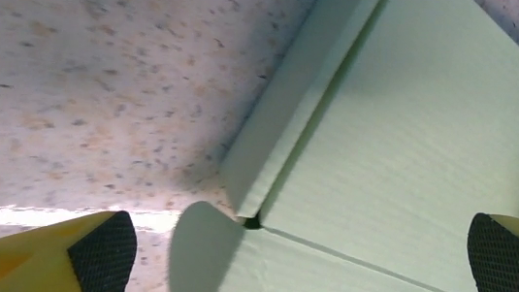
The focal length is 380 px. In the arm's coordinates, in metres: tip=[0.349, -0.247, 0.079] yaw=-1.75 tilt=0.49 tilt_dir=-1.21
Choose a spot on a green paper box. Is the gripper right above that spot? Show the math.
Green paper box: pixel (422, 133)
Spot straight below the gripper: (262, 183)
Gap right in the image ≈ 0.060 m
Gap up in the image ≈ 0.010 m
Image right, in the arm's axes = (cos(yaw), sin(yaw)) = (cos(-1.75), sin(-1.75)) = (-0.178, -0.984)
Image up, in the arm's axes = (-sin(yaw), cos(yaw)) = (0.984, -0.178)
Move = gap right * image right + gap up * image up = 0.060 * (-0.178, -0.984) + 0.010 * (0.984, -0.178) = (-0.001, -0.061) m
Goal = tip + move = (0.349, -0.247) + (-0.001, -0.061) = (0.348, -0.308) m
Distance to move = sqrt((-0.001)^2 + (-0.061)^2) = 0.061 m
Lined up (within 0.02 m)? 0.061 >= 0.02, so no
